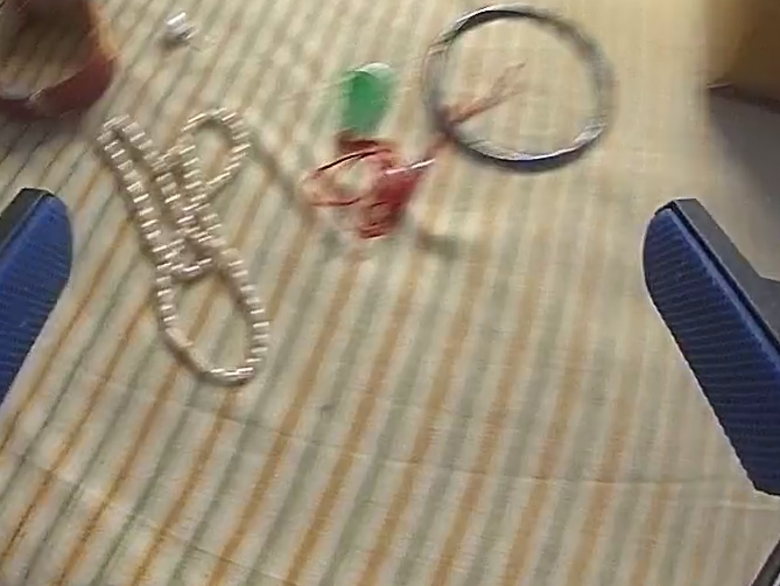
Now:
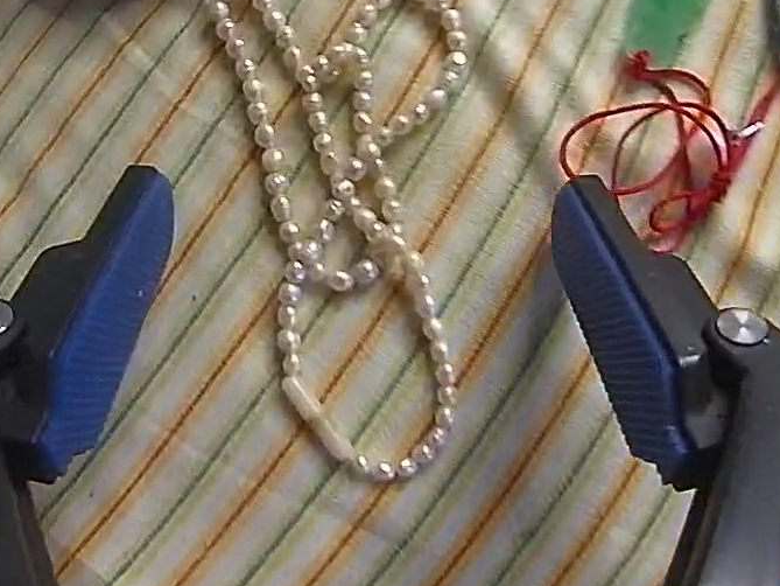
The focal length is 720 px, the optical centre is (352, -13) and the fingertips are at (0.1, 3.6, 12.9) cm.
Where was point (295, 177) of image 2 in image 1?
[158, 221]
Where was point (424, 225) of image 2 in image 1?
[235, 236]
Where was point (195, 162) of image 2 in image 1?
[101, 222]
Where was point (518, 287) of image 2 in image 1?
[289, 264]
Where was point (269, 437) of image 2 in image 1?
[163, 368]
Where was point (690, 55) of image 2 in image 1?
[381, 129]
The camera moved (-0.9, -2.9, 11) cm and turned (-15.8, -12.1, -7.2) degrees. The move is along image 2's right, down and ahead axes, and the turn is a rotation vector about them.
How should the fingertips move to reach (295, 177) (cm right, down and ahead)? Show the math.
In image 1: (158, 221)
Lens distortion: too large to triangulate
Estimated depth ≈ 13.3 cm
Right of the camera = (x - centre x) · depth / focal length = (295 - 352) · 13.3 / 720 = -1.1 cm
Down from the camera = (y - centre y) · depth / focal length = (177 - (-13)) · 13.3 / 720 = 3.5 cm
From the fingertips = (right, down, depth) - fingertips = (-1.1, 3.5, 13.3) - (0.1, 3.6, 12.9) = (-1.2, -0.1, 0.4) cm
Between the fingers? yes
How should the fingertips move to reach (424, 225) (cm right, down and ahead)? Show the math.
In image 1: (235, 236)
Lens distortion: small
With the camera's turn undone = (235, 236) rotated by (15.8, 12.1, 7.2) degrees = (374, 20)
Shift in y = 20 - 225 = -205 px
Pixels from centre = 20 - (-13) = 33 px
Depth = (focal length · move down - pixels from centre · move ahead) / shift = (720 · (-2.9) - 33 · 11) / (-205) = (-2088 - 363) / (-205) = -2451 / (-205) = 12.0 cm
Right of the camera ≈ 1.3 cm
Down from the camera ≈ 4.1 cm
From the fingertips = (right, down, depth) - fingertips = (1.3, 4.1, 12.0) - (0.1, 3.6, 12.9) = (1.2, 0.5, -0.9) cm
Between the fingers? yes
